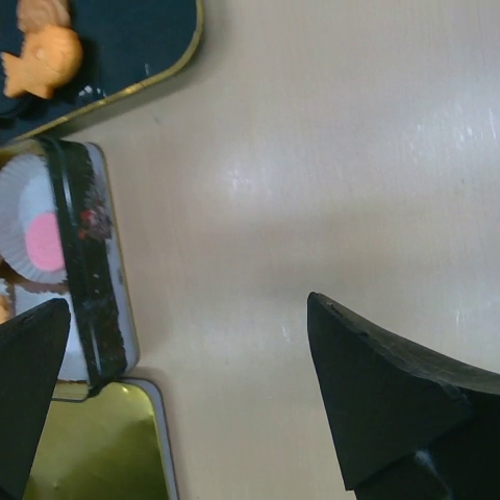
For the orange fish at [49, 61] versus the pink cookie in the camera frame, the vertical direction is up.
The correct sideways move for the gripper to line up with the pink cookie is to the left.
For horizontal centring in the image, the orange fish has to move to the right.
